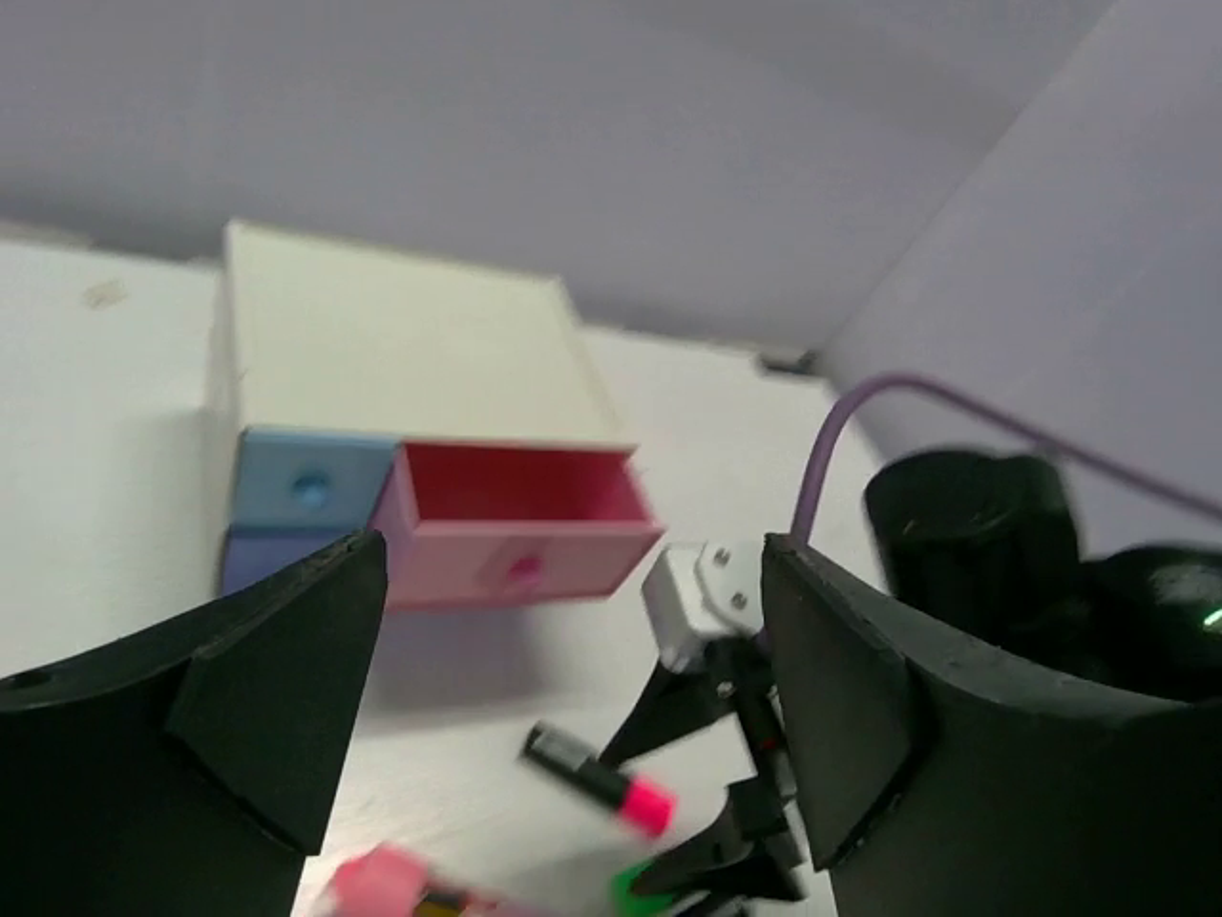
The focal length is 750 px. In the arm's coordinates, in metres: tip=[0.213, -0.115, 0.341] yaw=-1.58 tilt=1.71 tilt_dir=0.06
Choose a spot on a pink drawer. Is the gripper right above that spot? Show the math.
Pink drawer: at (485, 526)
Where the gripper would land: below the image
Gap right in the image ≈ 0.025 m
Gap up in the image ≈ 0.166 m
Image right, in the arm's axes = (cos(yaw), sin(yaw)) = (cos(-1.58), sin(-1.58)) = (-0.009, -1.000)
Image up, in the arm's axes = (-sin(yaw), cos(yaw)) = (1.000, -0.009)
Move = gap right * image right + gap up * image up = 0.025 * (-0.009, -1.000) + 0.166 * (1.000, -0.009) = (0.166, -0.026) m
New position = tip + move = (0.213, -0.115) + (0.166, -0.026) = (0.379, -0.141) m
Length of the move = sqrt(0.166^2 + (-0.026)^2) = 0.168 m
Lined up (within 0.02 m)? 0.168 >= 0.02, so no
